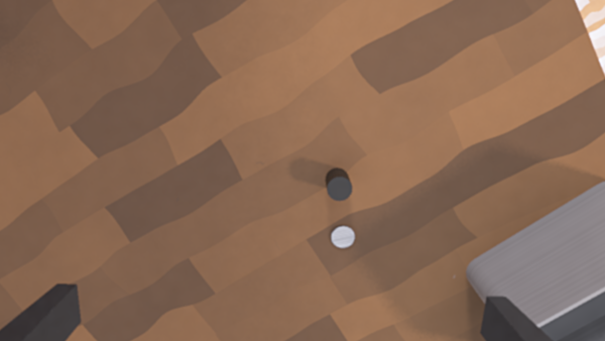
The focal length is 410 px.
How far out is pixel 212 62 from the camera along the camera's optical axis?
0.934 ft

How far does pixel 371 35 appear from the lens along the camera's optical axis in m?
0.28

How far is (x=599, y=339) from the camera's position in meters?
0.32

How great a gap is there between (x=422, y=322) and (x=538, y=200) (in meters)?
0.13

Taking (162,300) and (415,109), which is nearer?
(415,109)

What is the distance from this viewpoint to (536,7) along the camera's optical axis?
27.5 centimetres

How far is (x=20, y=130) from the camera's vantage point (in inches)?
11.72

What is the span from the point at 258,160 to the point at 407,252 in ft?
0.45

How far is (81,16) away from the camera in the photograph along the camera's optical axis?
0.908 feet

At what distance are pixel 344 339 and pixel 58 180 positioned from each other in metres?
0.26

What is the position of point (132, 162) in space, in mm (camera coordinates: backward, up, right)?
(-304, 6, -126)

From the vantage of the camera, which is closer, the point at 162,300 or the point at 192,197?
the point at 192,197

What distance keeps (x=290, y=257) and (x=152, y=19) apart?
0.654 feet

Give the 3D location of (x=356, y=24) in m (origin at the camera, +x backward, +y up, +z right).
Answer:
(-0.278, 0.098, 0.036)

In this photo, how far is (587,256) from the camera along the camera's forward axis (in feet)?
0.85

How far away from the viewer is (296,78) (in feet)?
0.94
